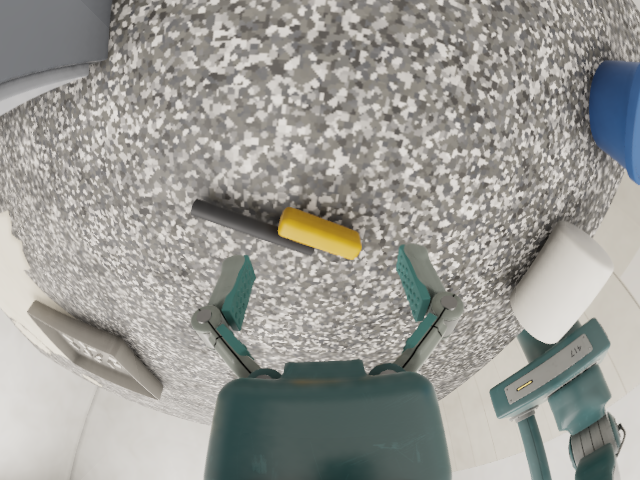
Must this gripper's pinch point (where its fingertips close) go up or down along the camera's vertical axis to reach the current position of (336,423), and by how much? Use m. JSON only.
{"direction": "down", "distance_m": 0.029}

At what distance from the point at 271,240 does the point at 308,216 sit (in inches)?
1.12

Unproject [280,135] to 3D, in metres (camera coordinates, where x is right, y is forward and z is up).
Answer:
(-0.023, 0.135, 0.060)

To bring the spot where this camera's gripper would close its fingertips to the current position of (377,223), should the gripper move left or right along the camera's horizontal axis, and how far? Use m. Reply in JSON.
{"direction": "right", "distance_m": 0.038}

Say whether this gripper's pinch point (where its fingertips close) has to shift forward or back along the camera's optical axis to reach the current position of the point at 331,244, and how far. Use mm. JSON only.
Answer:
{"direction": "forward", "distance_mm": 37}

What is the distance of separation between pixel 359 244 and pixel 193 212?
10.9 cm

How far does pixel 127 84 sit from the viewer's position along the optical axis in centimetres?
10.6

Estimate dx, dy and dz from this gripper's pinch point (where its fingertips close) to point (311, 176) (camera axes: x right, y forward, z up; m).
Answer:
(-0.007, 0.031, 0.049)

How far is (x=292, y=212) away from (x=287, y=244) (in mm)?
21

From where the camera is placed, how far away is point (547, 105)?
0.358 feet

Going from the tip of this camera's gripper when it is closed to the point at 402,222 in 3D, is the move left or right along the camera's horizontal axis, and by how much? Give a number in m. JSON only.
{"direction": "right", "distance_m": 0.056}

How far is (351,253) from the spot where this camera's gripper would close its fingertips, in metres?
0.045

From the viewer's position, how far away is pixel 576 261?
12.7 centimetres

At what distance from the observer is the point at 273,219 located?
0.555 feet

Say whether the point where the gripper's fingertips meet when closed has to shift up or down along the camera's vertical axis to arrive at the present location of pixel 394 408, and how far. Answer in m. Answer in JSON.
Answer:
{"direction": "down", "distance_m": 0.027}

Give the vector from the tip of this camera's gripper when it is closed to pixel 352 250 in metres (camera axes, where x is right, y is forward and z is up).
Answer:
(0.019, 0.040, 0.003)

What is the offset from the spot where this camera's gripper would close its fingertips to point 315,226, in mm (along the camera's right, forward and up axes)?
(-5, 35, 18)

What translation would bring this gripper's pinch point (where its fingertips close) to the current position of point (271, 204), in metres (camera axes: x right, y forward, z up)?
(-0.034, 0.043, 0.033)

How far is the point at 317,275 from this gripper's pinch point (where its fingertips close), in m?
0.083

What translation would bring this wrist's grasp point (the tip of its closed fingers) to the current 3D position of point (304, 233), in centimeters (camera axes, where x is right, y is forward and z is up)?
(-1.1, 3.2, 1.4)
